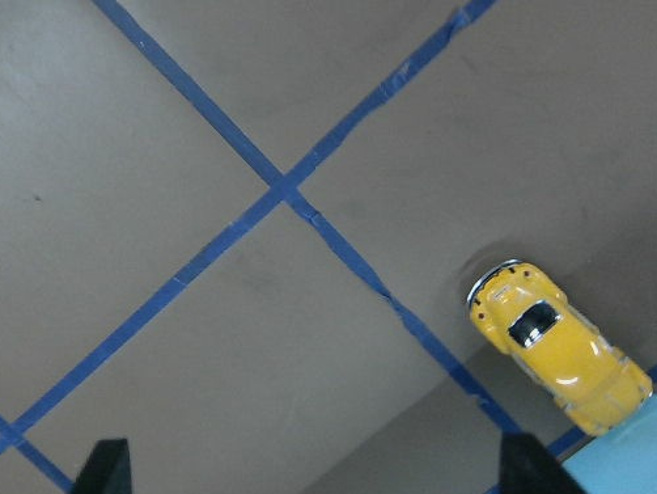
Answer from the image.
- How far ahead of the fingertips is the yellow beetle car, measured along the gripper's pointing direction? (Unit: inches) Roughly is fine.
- 7 inches.
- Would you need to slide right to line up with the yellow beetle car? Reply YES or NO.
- YES.
